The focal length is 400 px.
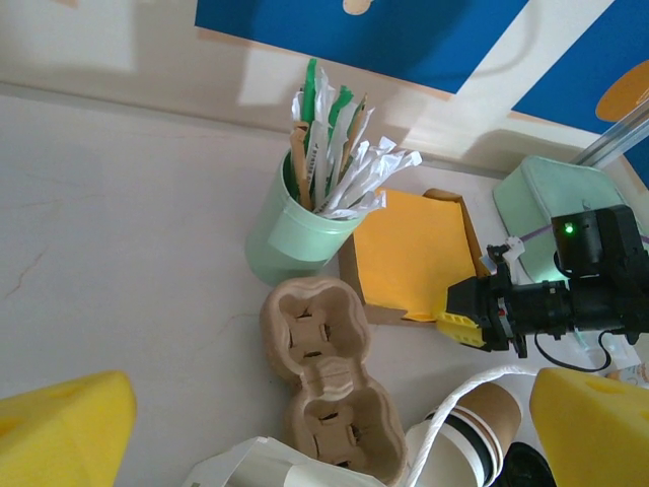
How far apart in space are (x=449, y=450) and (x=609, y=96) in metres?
0.693

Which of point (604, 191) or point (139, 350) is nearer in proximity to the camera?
point (139, 350)

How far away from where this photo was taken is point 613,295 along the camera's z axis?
1.282ft

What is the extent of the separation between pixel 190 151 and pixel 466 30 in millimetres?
429

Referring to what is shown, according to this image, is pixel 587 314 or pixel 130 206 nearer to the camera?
pixel 587 314

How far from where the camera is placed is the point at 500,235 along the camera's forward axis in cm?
72.1

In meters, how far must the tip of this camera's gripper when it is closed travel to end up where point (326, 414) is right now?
0.332

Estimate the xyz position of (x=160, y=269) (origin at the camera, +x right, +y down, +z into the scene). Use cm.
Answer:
(-18.8, 3.0, 45.5)

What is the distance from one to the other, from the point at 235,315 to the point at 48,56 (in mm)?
410

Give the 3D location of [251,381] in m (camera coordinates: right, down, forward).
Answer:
(-0.079, 0.149, 0.428)

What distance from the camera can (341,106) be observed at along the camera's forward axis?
0.398 m

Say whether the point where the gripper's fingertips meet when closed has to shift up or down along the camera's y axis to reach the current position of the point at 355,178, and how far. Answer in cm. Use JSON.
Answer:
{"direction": "up", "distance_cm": 9.4}

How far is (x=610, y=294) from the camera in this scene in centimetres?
39.2

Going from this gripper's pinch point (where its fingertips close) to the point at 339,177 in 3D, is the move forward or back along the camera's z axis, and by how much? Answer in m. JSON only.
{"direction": "forward", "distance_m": 0.291}

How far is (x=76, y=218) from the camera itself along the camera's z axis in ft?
1.475

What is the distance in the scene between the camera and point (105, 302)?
41.4 centimetres

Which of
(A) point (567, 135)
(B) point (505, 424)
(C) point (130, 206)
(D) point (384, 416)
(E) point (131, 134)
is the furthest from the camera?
(A) point (567, 135)

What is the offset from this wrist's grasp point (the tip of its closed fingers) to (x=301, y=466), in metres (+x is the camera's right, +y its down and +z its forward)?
(-0.012, 0.066, 0.085)

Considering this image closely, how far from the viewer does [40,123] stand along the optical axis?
494 millimetres

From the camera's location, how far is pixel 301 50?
55.2 cm

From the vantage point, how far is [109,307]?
413 mm

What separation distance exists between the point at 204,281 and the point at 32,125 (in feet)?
0.959

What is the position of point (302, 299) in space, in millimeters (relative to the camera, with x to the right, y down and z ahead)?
(-24, 61, 432)

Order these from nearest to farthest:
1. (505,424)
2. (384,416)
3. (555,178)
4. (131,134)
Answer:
1. (384,416)
2. (505,424)
3. (131,134)
4. (555,178)

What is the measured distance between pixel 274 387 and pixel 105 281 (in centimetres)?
21.4

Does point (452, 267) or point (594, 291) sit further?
point (452, 267)

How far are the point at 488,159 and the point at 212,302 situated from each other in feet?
2.102
